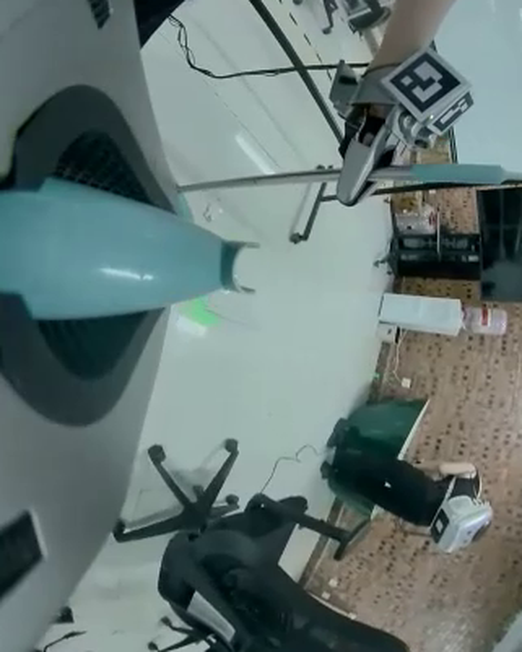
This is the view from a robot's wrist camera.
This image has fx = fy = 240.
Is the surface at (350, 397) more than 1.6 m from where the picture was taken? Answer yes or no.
yes

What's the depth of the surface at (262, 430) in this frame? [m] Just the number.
1.42

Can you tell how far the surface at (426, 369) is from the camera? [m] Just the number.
2.37

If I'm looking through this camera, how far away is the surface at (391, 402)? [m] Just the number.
2.24

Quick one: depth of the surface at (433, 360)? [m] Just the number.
2.34

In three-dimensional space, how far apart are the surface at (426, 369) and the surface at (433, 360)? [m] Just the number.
0.13

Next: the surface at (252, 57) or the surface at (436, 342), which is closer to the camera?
surface at (252, 57)

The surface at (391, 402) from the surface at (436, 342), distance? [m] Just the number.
0.86

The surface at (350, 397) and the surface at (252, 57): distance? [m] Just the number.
2.70

